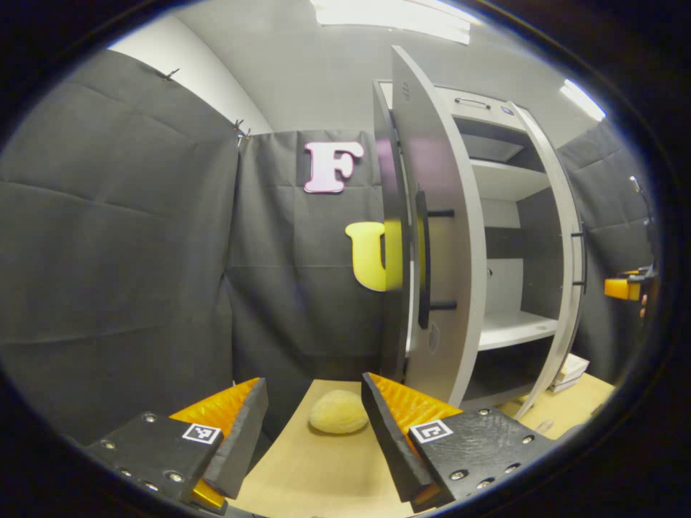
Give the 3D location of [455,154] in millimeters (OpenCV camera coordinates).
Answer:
(108, -111, 179)

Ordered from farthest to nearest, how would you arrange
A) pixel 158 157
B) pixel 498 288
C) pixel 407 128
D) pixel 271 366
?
pixel 271 366, pixel 498 288, pixel 158 157, pixel 407 128

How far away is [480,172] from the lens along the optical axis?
48.4 cm

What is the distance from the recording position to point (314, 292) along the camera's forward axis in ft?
2.898

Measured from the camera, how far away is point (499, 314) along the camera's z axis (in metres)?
0.656

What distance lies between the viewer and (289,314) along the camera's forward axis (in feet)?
2.850

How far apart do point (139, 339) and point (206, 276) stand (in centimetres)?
37.9

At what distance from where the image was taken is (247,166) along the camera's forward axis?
96.0cm

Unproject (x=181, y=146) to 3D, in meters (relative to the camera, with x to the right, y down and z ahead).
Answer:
(-0.582, -0.484, 0.587)

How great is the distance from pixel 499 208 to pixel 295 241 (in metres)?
0.808

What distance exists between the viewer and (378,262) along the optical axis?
0.877m

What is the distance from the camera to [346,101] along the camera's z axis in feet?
6.495

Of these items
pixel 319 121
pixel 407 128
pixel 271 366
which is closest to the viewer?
pixel 407 128

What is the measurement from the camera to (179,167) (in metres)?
0.597

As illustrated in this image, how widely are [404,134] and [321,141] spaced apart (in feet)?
2.647

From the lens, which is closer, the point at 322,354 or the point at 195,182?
the point at 195,182

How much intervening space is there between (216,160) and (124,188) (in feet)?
1.661

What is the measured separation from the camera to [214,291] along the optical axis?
77.3 cm

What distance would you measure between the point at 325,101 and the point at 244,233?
2147 millimetres

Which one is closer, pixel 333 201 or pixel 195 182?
pixel 195 182

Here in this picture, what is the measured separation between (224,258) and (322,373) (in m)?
0.700

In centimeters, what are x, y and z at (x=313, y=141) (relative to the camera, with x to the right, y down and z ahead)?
(-14.4, -69.1, 103.8)

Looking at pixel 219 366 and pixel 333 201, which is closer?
pixel 219 366
